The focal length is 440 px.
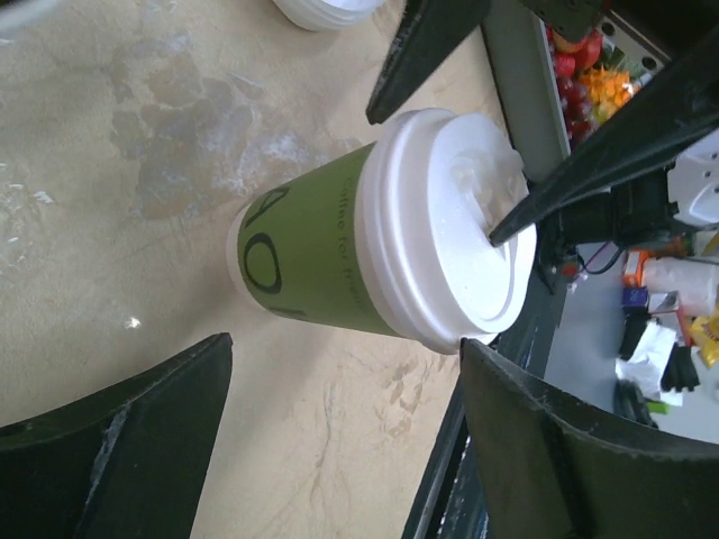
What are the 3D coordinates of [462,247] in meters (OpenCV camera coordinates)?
(0.031, -0.008, 0.140)

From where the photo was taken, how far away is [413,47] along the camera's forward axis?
0.513ft

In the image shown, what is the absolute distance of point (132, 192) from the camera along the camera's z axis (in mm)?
181

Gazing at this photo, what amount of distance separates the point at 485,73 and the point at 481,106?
4.1 centimetres

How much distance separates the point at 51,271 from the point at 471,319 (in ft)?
0.492

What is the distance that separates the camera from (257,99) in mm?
232

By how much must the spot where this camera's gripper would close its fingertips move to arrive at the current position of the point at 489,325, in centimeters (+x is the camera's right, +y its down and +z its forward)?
(4.9, -0.7, -0.2)

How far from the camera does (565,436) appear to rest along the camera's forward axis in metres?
0.070

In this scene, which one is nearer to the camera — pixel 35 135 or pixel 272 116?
pixel 35 135

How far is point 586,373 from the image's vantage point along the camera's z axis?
25.13 inches

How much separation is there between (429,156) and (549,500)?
0.093m

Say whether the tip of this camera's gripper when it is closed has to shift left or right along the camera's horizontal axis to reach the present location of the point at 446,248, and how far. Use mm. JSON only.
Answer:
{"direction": "right", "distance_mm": 32}

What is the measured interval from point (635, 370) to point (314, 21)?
2.570ft

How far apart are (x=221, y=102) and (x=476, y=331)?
16.6 cm

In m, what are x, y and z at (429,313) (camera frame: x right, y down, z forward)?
(0.019, 0.012, 0.133)

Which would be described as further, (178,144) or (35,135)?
(178,144)

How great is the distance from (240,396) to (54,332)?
0.086m

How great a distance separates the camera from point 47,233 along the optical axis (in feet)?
0.518

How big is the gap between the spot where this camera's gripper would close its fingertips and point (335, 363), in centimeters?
12.1

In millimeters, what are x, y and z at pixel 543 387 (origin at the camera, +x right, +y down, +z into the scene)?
(39, 25, 96)

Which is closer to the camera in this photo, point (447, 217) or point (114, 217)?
point (447, 217)

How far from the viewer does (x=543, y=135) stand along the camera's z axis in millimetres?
458

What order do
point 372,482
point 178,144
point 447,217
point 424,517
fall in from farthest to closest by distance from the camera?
point 424,517
point 372,482
point 178,144
point 447,217

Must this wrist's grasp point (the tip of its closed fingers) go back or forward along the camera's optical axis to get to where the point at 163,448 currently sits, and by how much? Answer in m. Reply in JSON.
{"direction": "back", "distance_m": 0.052}

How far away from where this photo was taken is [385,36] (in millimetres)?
322

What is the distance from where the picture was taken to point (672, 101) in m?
0.117

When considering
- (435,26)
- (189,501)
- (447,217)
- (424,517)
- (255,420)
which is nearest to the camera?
(189,501)
